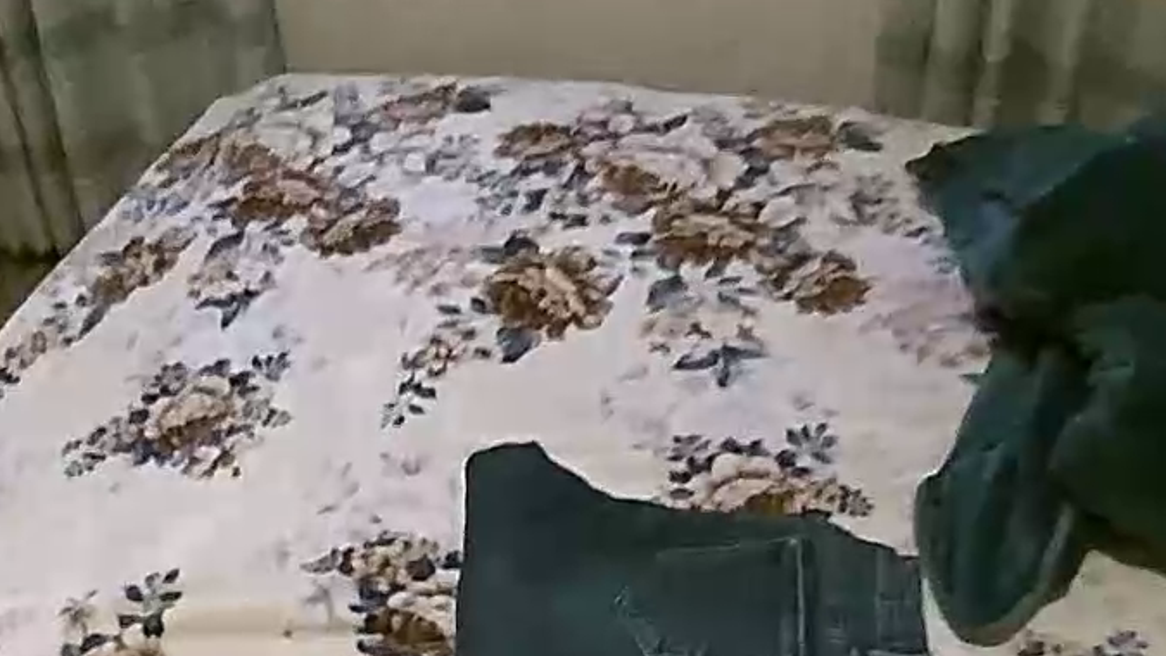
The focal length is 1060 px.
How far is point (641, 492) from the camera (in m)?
1.034
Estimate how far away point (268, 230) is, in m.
1.416
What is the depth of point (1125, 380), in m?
0.842
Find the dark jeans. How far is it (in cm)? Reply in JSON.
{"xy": [598, 608], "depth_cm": 75.1}
